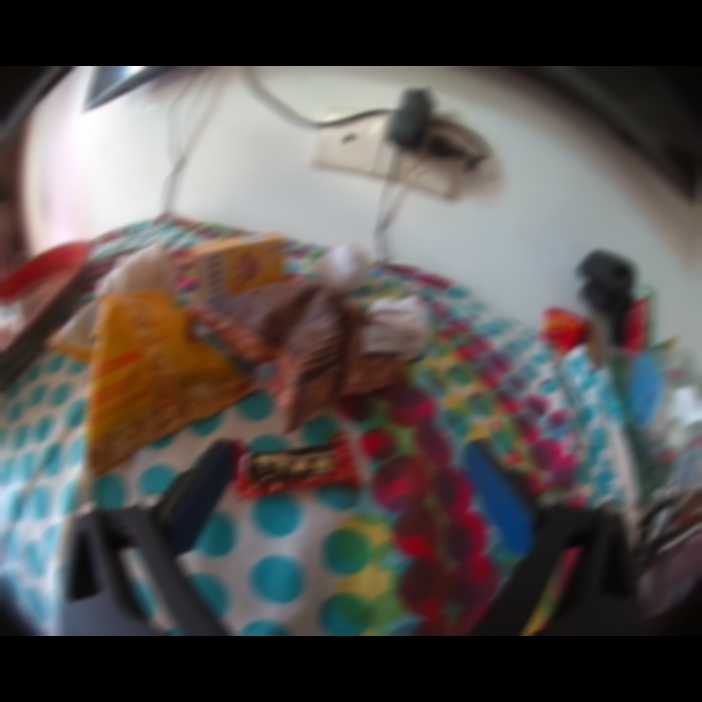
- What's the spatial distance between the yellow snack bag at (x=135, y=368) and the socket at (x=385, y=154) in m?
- The distance is about 0.308 m.
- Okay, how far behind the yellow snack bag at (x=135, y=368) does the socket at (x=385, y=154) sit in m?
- Roughly 0.135 m farther from the camera.
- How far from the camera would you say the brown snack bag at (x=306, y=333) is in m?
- Approximately 0.129 m.
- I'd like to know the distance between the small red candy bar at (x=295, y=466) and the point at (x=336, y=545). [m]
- Estimated: 0.044 m.
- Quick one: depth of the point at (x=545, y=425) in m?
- Around 0.186 m.
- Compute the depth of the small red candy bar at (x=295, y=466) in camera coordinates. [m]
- The camera is 0.116 m from the small red candy bar at (x=295, y=466).
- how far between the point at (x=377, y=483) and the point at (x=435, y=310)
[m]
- About 0.209 m, straight-line.
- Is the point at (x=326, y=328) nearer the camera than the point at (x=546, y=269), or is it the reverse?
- Closer: the point at (x=326, y=328)
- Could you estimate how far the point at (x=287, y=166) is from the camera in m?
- Around 0.276 m.
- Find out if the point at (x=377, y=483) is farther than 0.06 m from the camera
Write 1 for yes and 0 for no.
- 1
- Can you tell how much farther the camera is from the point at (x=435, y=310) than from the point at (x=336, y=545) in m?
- That's about 0.177 m.
